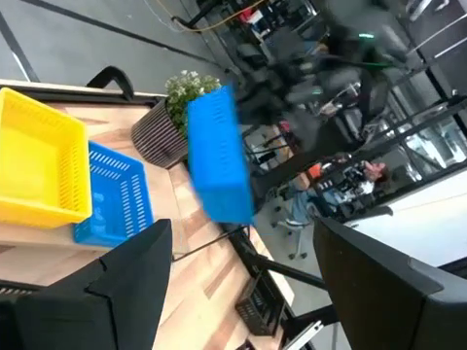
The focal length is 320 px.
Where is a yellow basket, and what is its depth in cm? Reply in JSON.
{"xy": [32, 174], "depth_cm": 40.2}
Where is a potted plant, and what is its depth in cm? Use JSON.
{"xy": [160, 130], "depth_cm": 69.5}
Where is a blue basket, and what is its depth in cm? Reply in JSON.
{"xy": [121, 217], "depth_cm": 51.6}
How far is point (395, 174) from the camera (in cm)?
442.0
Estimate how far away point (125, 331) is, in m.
0.07
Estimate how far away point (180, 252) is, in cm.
60.4
